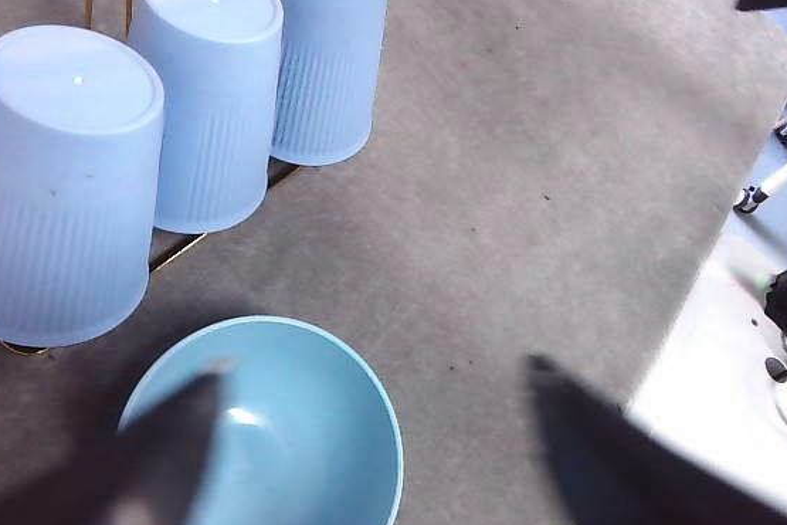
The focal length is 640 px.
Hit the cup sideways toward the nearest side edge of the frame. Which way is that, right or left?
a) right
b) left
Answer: b)
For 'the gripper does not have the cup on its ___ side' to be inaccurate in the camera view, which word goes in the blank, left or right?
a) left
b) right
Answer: a)
